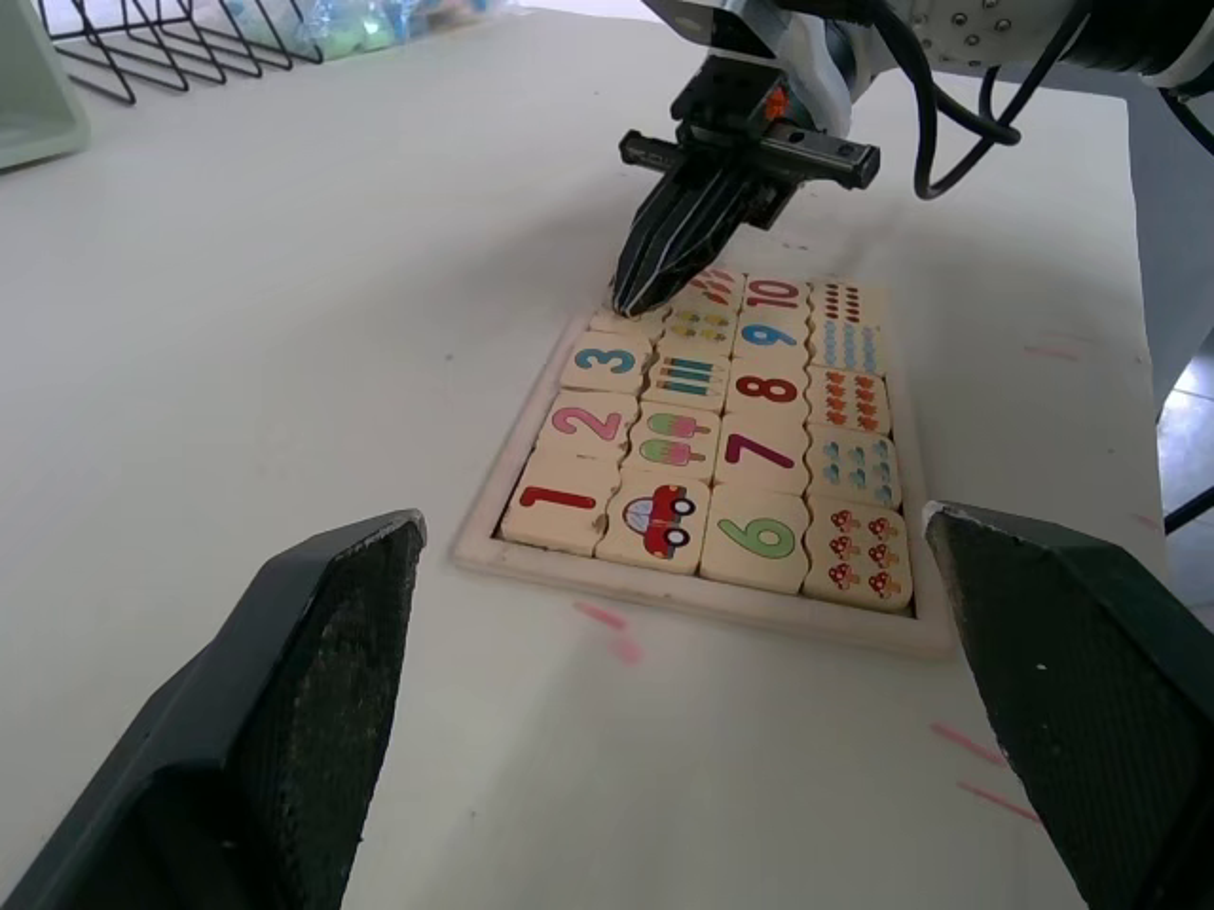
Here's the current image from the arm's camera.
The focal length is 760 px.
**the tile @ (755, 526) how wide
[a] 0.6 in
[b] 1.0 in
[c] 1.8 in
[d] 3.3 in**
[b] 1.0 in

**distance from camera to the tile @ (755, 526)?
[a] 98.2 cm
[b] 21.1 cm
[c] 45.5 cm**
[b] 21.1 cm

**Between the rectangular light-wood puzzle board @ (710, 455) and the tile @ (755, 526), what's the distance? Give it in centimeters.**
3.1 cm

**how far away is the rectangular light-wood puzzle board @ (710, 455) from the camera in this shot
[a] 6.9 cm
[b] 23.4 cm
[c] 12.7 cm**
[b] 23.4 cm

